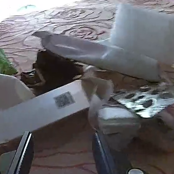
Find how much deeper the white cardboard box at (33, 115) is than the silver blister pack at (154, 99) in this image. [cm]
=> 2.3 cm
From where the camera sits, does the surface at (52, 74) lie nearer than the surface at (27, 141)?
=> No
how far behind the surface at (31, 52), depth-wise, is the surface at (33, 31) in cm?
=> 5.6 cm
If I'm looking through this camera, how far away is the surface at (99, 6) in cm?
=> 39.2 cm
